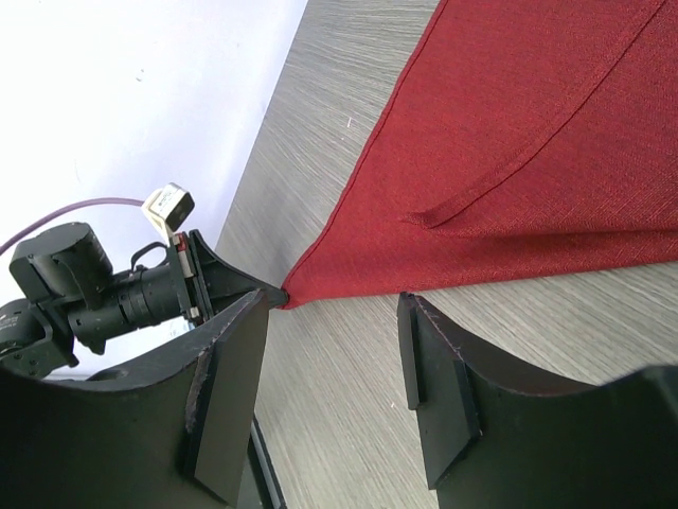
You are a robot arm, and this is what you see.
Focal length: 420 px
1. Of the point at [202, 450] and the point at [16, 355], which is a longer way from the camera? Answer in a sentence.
In terms of distance to the camera, between the point at [202, 450] and the point at [16, 355] the larger belongs to the point at [16, 355].
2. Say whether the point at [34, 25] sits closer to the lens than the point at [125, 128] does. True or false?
True.
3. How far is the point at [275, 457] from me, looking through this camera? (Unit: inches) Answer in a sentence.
The image puts the point at [275, 457] at a depth of 16.6 in.
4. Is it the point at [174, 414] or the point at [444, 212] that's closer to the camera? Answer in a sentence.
From the camera's viewpoint, the closer of the point at [174, 414] and the point at [444, 212] is the point at [174, 414].
